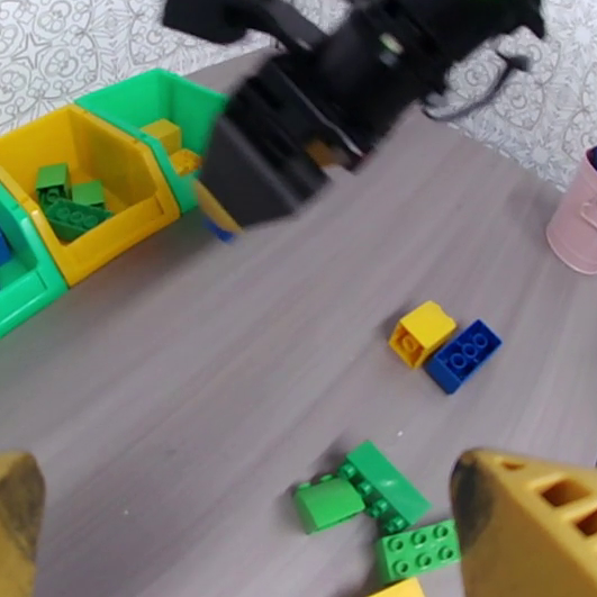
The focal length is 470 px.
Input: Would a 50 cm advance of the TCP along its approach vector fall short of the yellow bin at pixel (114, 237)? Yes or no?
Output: no
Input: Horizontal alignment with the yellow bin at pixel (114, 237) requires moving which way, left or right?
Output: Left, that's it.
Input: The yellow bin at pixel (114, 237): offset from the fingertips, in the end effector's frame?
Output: Move 10.1 cm left, 7.6 cm down and 28.7 cm forward.
